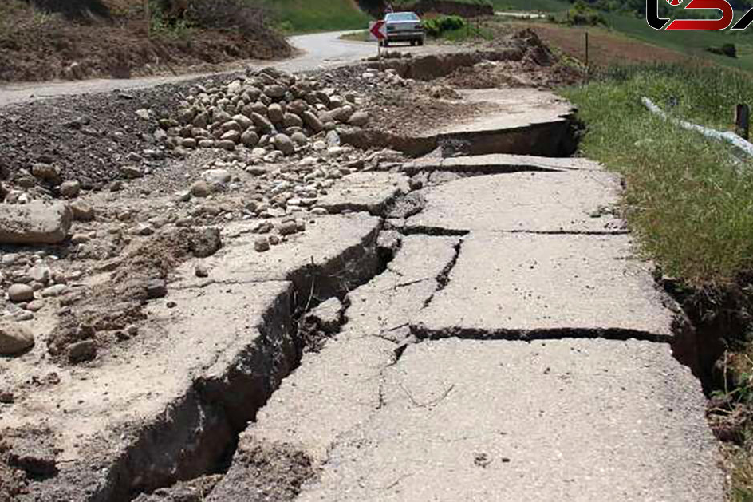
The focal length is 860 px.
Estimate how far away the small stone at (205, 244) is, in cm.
509.8
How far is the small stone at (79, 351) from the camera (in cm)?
363.3
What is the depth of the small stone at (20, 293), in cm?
442.2
